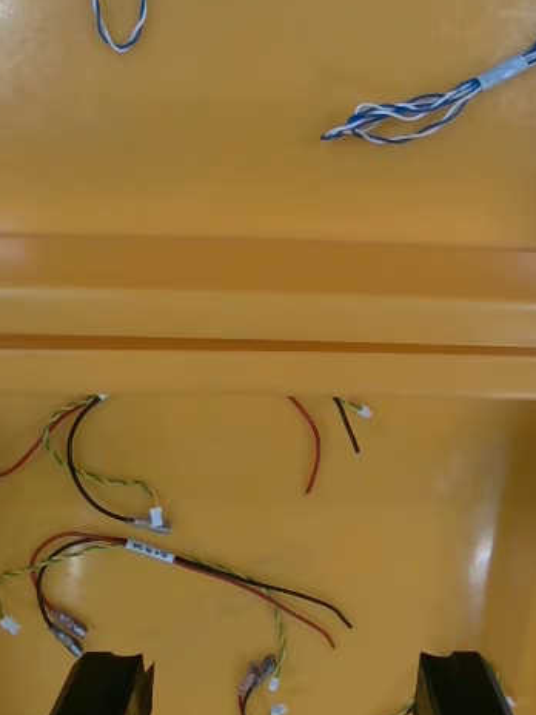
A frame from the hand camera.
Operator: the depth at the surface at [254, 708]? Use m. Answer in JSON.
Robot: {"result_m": 0.323}
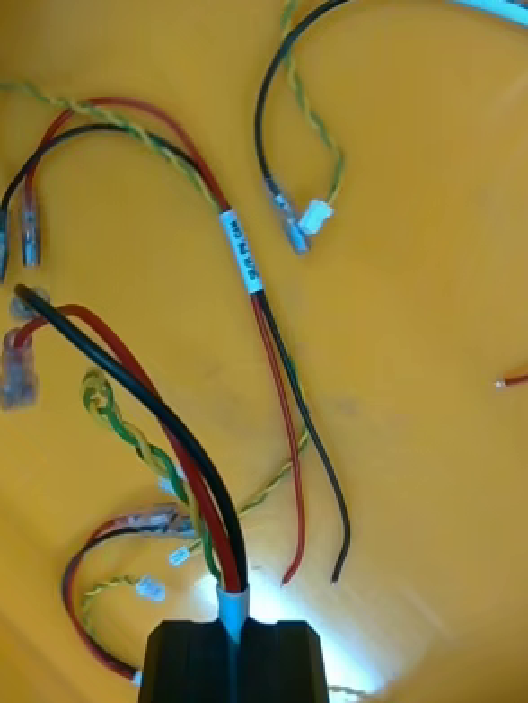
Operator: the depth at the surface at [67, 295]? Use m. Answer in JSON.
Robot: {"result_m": 0.206}
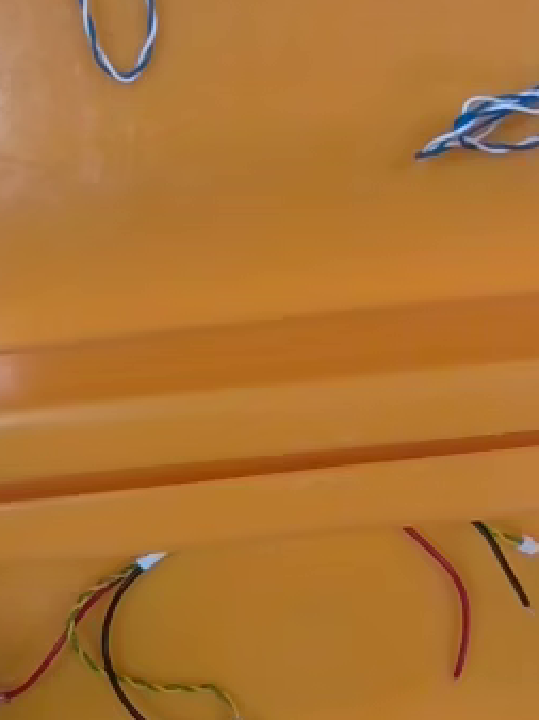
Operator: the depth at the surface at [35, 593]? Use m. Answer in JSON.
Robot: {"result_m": 0.250}
